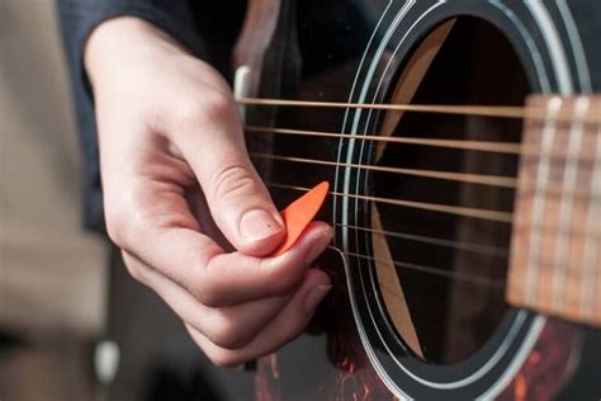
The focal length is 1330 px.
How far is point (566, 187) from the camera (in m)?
0.28
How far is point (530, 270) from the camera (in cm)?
29.1
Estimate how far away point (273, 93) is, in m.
0.40
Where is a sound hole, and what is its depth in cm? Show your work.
Position in the image: (453, 236)
Endpoints: (435, 361), (473, 18)
Apparent size = sqrt((473 - 435)**2 + (361 - 18)**2) = 345 px
Actual size ~ 11.1 cm
Distance = focal length * actual size / apparent size = 1330 * 11.1 / 345 = 42.8 cm
